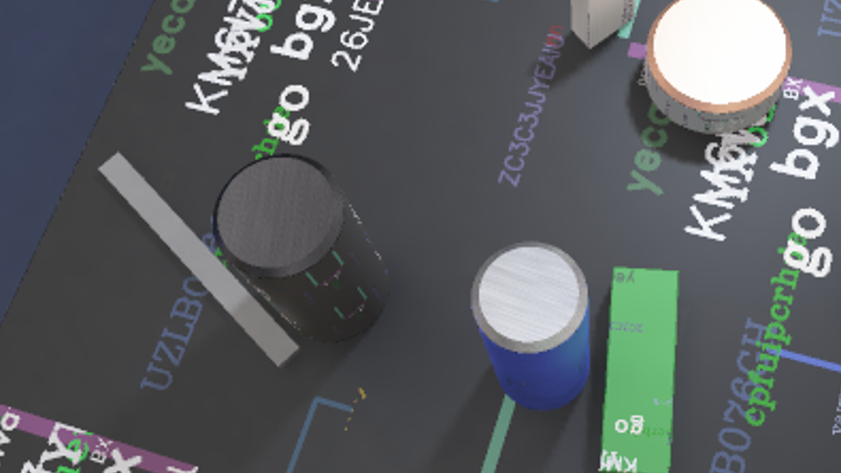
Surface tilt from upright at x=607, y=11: 0°
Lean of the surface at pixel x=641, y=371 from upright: 90°
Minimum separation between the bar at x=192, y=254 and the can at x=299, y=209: 0.005 m
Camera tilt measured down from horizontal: 67°
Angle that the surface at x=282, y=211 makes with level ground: 0°
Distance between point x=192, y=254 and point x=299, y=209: 0.156 m
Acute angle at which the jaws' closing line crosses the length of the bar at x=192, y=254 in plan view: 46°
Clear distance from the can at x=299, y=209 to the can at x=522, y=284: 0.073 m
